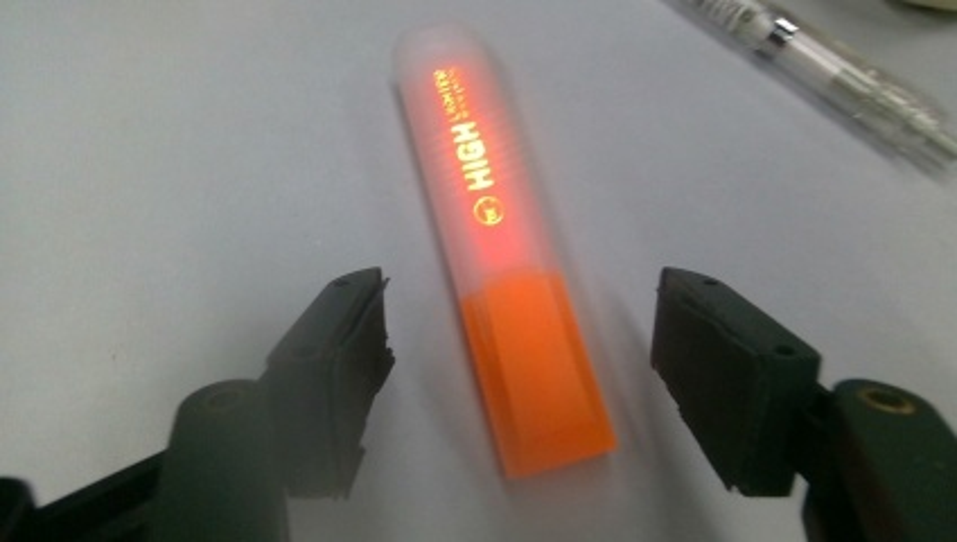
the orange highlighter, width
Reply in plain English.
The orange highlighter is approximately 1.0 inches in width.
